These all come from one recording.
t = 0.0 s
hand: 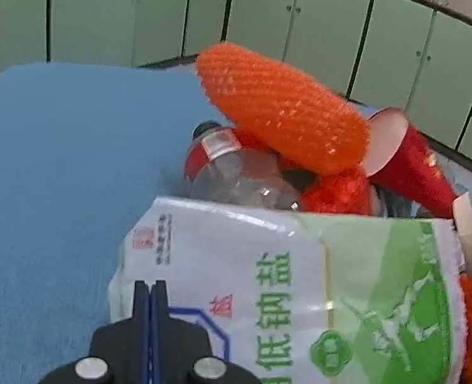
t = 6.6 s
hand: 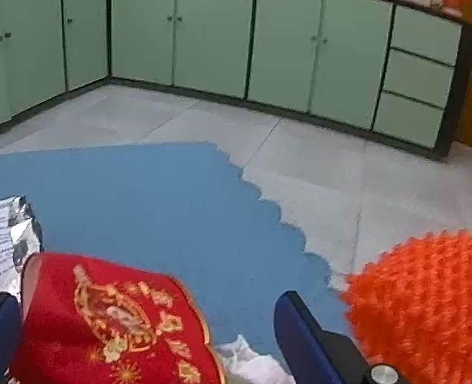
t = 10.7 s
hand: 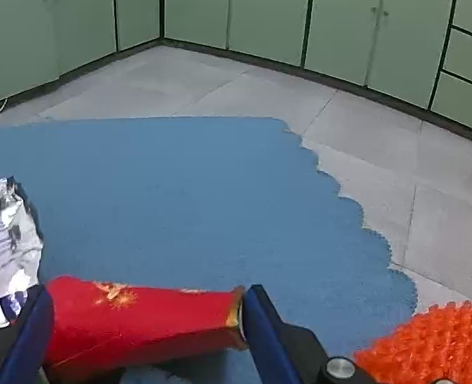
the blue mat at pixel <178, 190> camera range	11.0 inches.
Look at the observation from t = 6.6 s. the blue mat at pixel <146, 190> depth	13.4 inches.
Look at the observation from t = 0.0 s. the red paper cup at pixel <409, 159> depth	8.8 inches.
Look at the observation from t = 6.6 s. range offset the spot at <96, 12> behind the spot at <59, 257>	74.7 inches.
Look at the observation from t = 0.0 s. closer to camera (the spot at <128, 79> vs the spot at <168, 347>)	The spot at <168, 347>.
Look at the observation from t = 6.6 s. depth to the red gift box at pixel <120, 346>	4.5 inches.
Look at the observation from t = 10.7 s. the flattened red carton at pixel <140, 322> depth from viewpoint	4.7 inches.
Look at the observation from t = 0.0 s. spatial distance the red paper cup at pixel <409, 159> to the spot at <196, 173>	5.3 inches.
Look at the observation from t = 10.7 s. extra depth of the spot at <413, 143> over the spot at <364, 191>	13.6 inches.
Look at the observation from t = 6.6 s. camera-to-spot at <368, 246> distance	47.1 inches.
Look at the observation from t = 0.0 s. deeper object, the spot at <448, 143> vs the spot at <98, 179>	The spot at <448, 143>.
